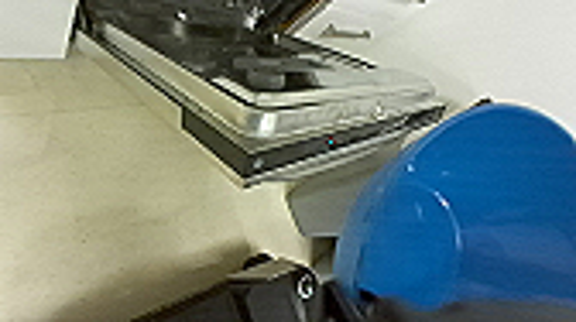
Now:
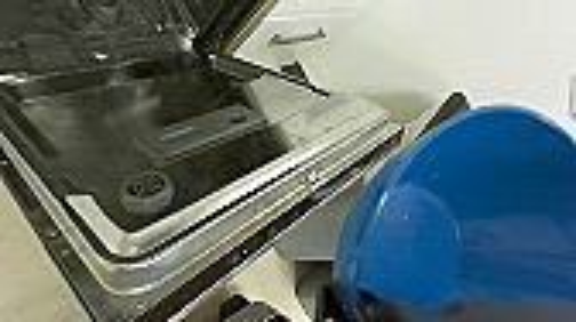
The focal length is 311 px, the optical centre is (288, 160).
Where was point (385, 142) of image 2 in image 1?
[430, 110]
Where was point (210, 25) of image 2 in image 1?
[276, 8]
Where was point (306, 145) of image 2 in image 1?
[374, 87]
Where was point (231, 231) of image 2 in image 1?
[323, 122]
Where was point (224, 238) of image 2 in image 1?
[317, 125]
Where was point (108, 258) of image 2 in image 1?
[245, 104]
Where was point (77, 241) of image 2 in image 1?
[214, 98]
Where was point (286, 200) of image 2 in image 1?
[358, 119]
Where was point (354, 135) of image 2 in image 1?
[409, 93]
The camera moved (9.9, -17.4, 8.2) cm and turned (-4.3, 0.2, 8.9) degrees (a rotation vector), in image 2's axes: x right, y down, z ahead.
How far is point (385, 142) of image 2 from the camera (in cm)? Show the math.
Same point in image 1: (430, 110)
Lens distortion: small
Without the rotation = (430, 110) rotated by (4.3, -0.2, -8.9) degrees = (420, 64)
Disparity in y = 64 − 142 = -78 px
Pixels from centre = 64 − 160 = -96 px
Depth = (focal length × move down − pixels from centre × move ahead) / disparity = (311 × (-17.4) − (-96) × 8.2) / (-78) = (-5411.4 − (-787.2)) / (-78) = -4624.2 / (-78) = 59.3 cm
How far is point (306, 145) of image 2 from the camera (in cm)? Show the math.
Same point in image 1: (374, 87)
Lens distortion: small
Without the rotation = (374, 87) rotated by (4.3, -0.2, -8.9) degrees = (360, 49)
Disparity in y = 49 − 145 = -96 px
Pixels from centre = 49 − 160 = -111 px
Depth = (focal length × move down − pixels from centre × move ahead) / disparity = (311 × (-17.4) − (-111) × 8.2) / (-96) = (-5411.4 − (-910.2)) / (-96) = -4501.2 / (-96) = 46.9 cm
